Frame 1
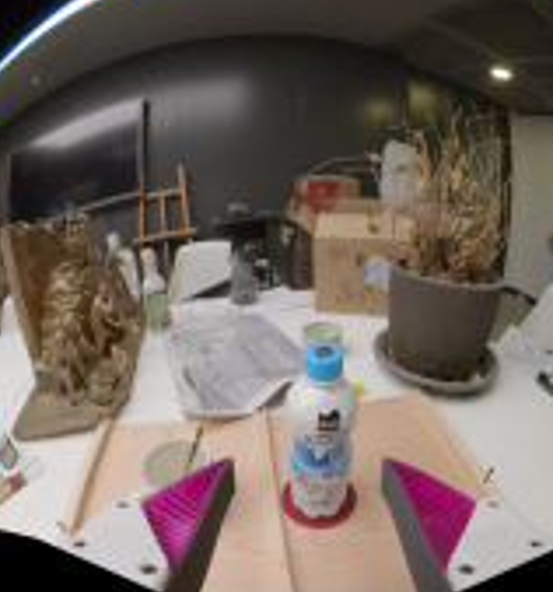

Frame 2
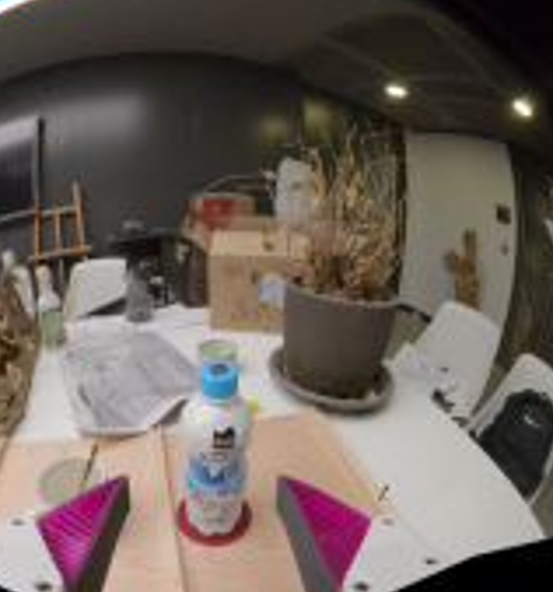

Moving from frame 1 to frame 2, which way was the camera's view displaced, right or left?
right
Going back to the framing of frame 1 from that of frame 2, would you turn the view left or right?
left
